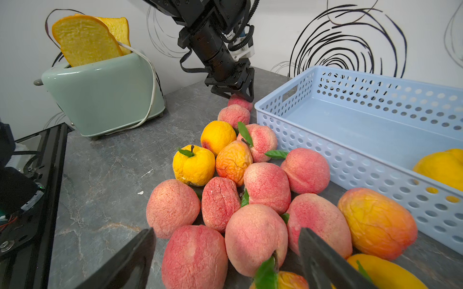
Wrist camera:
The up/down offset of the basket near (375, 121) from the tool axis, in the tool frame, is 1.2 inches down.
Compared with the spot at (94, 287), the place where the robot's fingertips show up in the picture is higher.
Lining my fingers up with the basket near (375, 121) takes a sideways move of 12.8 inches right.
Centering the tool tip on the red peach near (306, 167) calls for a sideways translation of 4.2 inches right.
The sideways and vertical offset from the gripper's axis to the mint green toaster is 11.9 inches left and 0.7 inches up.
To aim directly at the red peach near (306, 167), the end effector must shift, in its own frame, down.
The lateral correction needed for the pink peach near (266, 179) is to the right.
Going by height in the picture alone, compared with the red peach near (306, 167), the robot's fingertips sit lower.
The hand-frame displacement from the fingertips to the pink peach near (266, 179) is 1.9 inches right, 1.7 inches down and 4.1 inches forward.
